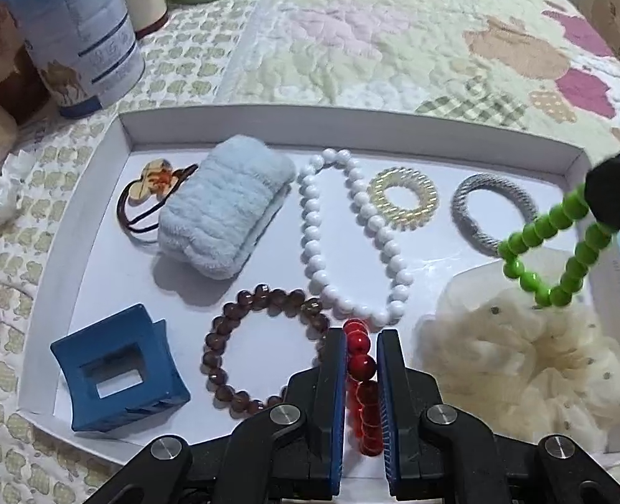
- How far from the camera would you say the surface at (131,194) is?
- 9.4 inches.
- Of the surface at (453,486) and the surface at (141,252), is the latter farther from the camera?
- Yes.
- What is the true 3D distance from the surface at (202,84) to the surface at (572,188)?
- 12.1 inches.
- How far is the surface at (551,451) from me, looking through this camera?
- 2.3 inches.
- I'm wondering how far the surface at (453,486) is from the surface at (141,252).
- 8.6 inches.
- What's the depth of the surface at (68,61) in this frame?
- 9.5 inches.
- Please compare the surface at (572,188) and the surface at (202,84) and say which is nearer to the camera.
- The surface at (572,188).
